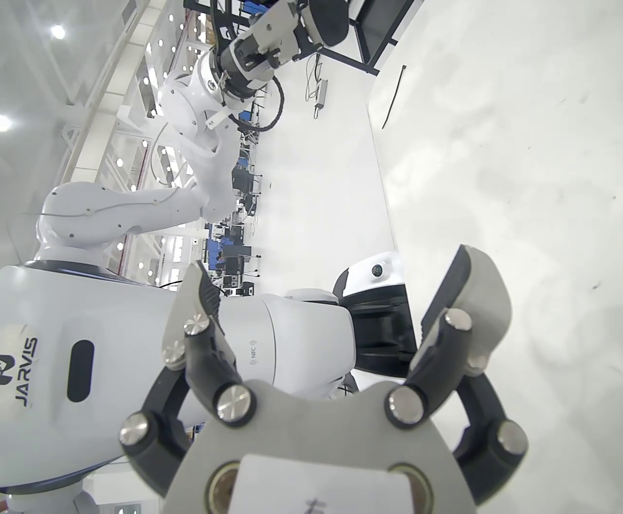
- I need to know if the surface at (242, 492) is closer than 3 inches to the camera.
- yes
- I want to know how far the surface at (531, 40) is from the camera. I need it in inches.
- 7.7 inches
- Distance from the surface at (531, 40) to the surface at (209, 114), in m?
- 0.370 metres
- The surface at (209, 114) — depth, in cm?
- 31.5 centimetres
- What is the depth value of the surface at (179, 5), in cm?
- 411.3 centimetres
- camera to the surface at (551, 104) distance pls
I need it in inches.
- 7.3 inches
